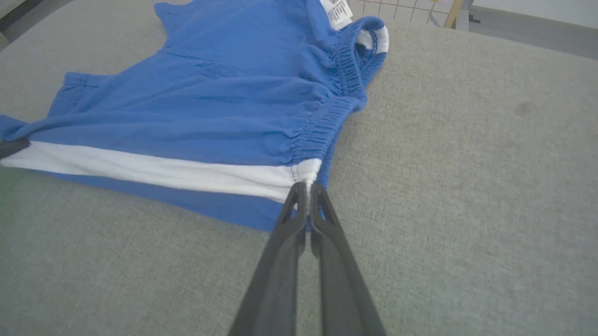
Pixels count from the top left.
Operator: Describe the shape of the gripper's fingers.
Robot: long, narrow and tapered
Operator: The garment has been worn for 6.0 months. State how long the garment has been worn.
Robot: 6.0 months
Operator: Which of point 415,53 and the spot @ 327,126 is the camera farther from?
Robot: point 415,53
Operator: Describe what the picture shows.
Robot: A gripper with dark fingers holds the edge of a blue and white garment spread on a flat grey-beige surface.
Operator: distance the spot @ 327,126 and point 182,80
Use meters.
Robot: 0.152 m
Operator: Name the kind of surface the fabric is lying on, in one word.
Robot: table
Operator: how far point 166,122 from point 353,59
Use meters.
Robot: 0.156 m
